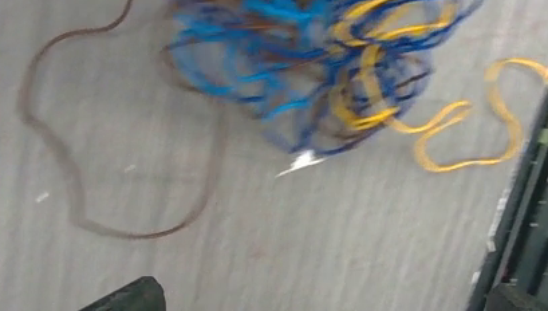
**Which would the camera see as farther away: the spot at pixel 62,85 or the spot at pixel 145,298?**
the spot at pixel 62,85

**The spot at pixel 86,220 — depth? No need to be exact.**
about 29cm

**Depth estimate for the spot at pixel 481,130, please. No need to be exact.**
about 27cm

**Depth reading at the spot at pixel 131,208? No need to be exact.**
about 29cm

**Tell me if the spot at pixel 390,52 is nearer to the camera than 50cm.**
yes

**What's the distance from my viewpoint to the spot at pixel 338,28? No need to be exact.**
about 26cm

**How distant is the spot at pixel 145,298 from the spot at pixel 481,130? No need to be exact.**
about 19cm

